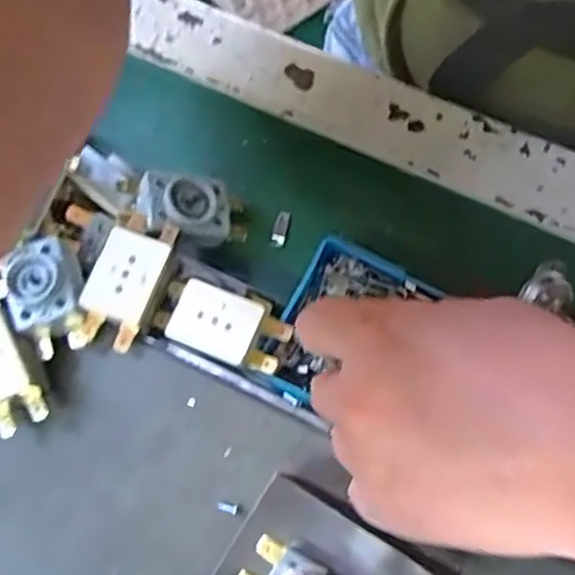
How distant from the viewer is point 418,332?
0.213 m

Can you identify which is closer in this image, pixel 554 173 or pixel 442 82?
pixel 554 173

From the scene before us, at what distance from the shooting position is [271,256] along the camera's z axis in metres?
0.359

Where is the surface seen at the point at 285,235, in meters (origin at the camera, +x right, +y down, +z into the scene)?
(0.000, -0.024, 0.359)

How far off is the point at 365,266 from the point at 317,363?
4.9 centimetres

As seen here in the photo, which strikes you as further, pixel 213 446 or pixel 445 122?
pixel 445 122

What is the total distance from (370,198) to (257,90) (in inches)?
3.20

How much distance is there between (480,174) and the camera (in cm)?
34.0

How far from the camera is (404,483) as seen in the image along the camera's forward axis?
20.9 cm

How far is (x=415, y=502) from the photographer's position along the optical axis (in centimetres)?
20.7

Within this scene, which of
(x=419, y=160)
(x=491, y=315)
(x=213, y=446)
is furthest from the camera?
(x=419, y=160)

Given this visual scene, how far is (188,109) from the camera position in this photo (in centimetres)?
39.0

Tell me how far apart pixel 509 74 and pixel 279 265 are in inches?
5.63

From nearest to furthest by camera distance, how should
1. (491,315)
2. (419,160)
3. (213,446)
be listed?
1. (491,315)
2. (213,446)
3. (419,160)

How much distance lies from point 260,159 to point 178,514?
178 mm

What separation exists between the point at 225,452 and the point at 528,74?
0.226 metres

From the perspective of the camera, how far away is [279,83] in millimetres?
381

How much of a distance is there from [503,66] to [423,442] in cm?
22.4

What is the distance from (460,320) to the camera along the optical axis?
8.27 inches

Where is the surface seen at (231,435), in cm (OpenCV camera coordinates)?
(-2.3, 6.3, 30.4)

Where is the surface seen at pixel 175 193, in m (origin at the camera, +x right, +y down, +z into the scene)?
(-0.049, -0.040, 0.342)

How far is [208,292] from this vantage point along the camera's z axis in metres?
0.320

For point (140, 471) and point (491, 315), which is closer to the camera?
point (491, 315)
